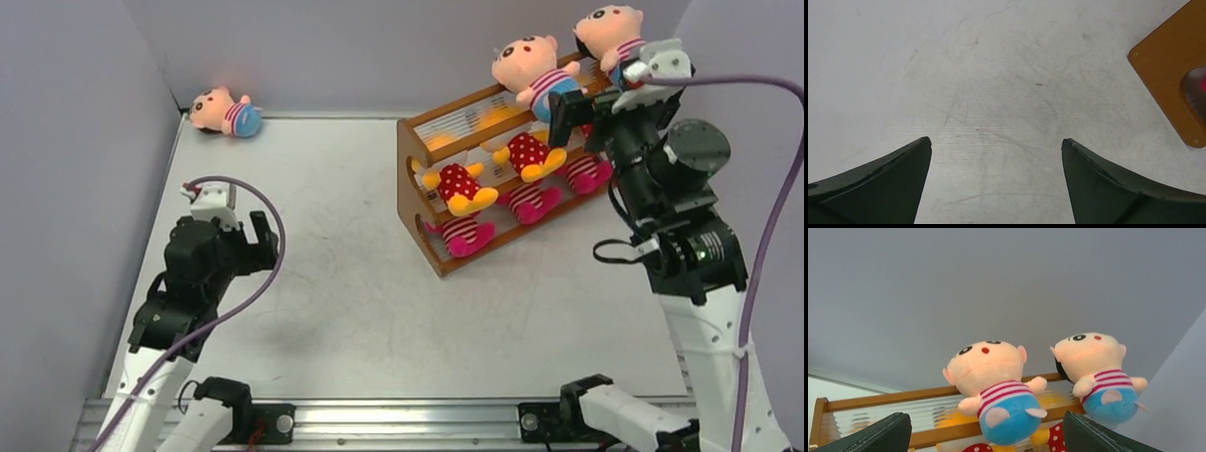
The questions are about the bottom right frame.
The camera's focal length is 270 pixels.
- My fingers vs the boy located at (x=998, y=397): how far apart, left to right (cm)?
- Right 1.9 centimetres
